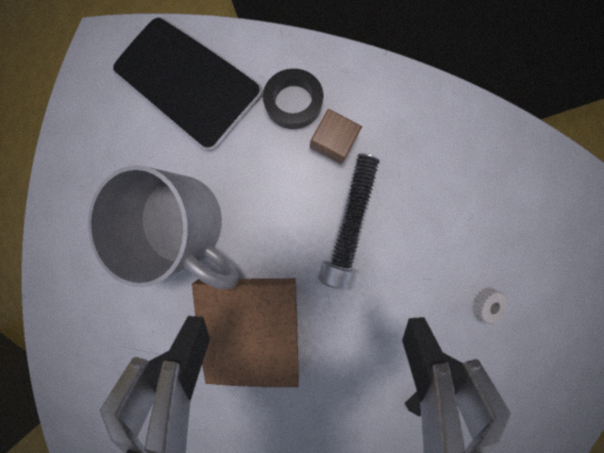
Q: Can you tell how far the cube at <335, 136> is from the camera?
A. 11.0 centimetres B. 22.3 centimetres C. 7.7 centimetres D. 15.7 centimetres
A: B.
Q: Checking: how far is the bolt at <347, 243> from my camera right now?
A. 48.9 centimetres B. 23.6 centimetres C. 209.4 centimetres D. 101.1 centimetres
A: B.
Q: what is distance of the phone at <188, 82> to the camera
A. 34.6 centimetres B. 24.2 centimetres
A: B.
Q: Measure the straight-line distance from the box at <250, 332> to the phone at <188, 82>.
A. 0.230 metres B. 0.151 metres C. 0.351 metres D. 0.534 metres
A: A.
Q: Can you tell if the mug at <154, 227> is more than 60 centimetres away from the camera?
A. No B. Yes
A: A.
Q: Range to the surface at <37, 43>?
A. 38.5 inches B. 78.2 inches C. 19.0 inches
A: A.
